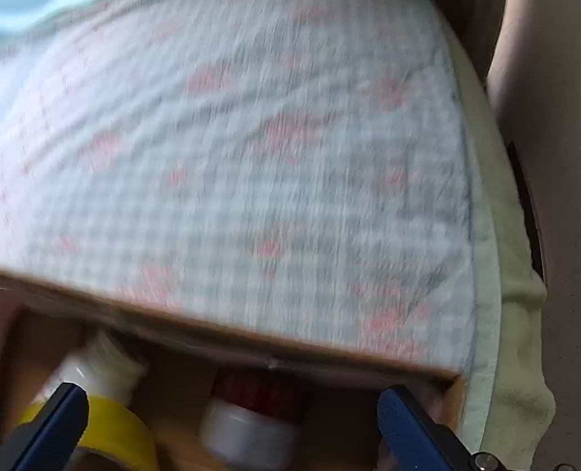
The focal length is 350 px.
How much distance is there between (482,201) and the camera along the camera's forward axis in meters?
0.23

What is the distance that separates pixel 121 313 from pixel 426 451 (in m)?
0.12

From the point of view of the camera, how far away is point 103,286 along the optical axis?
22.8 centimetres

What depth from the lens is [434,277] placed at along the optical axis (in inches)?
8.17

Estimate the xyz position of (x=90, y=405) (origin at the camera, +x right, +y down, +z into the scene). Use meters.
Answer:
(-0.106, 0.090, 0.145)

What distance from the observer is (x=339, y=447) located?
0.17 m

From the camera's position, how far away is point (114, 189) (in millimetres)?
262

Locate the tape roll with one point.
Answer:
(113, 467)

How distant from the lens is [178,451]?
173mm

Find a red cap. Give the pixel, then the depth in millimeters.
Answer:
(259, 393), 151 millimeters

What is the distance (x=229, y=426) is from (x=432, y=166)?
0.22 metres

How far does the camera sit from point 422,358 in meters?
0.19

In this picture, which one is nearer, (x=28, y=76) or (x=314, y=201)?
(x=314, y=201)

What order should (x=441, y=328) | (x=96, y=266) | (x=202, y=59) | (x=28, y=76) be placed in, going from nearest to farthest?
(x=441, y=328), (x=96, y=266), (x=202, y=59), (x=28, y=76)

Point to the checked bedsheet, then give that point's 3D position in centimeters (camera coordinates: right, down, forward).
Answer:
[230,131], at (-4.7, -8.8, 27.4)

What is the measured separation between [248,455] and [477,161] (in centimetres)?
26.2

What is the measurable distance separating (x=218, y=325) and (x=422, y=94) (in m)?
0.27

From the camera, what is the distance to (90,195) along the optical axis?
0.26 metres

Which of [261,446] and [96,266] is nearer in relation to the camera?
[261,446]

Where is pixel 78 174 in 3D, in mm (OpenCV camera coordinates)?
(-194, -65, 275)
